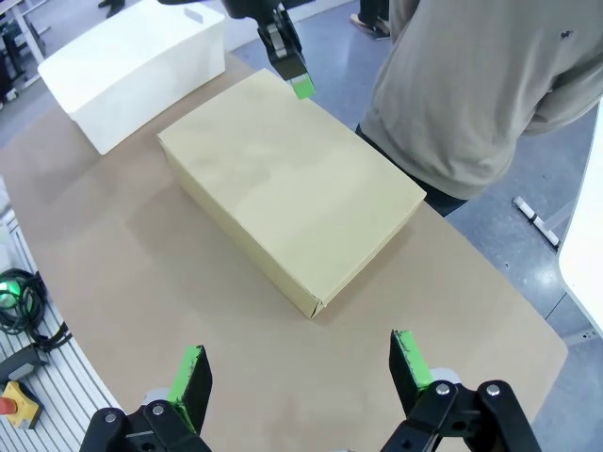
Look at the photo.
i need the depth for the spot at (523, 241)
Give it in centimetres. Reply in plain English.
Measured from the camera, the spot at (523, 241) is 156.7cm away.
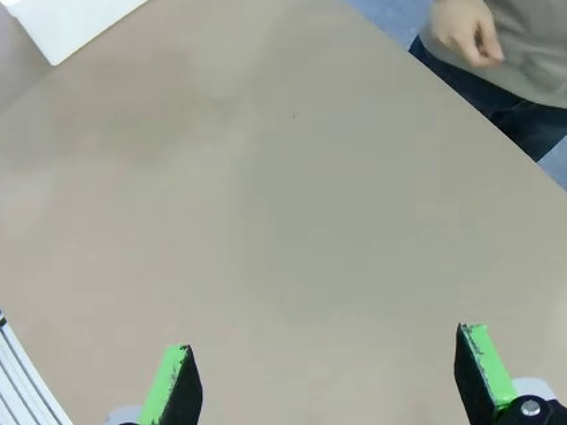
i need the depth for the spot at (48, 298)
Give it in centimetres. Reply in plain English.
Measured from the camera, the spot at (48, 298) is 50.9cm away.
